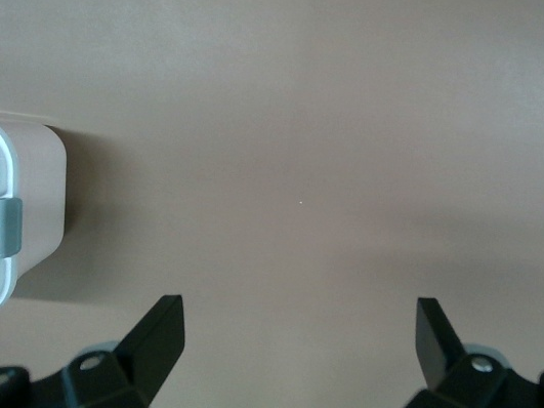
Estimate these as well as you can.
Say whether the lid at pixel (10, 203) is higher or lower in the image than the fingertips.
In the image, the lid at pixel (10, 203) appears higher than the fingertips.

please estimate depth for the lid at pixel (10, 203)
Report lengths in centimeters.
41.9 centimetres.

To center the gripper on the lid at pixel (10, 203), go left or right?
Going by the photo, left.

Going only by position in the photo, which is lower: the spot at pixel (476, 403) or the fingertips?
In the photo, the spot at pixel (476, 403) appears lower than the fingertips.

